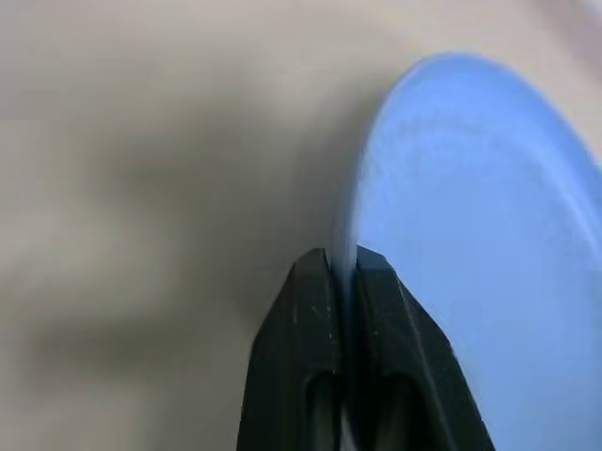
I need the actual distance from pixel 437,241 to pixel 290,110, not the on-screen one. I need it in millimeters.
about 74 mm
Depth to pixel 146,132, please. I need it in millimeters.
about 114 mm
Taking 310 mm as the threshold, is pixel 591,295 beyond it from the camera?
nope
